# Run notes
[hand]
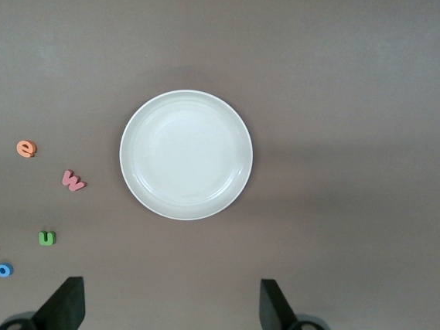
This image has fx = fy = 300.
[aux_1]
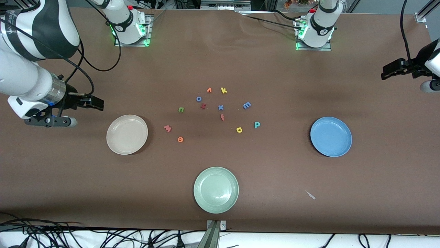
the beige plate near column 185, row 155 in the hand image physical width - 19.9 centimeters
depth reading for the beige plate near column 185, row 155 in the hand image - 46.6 centimeters
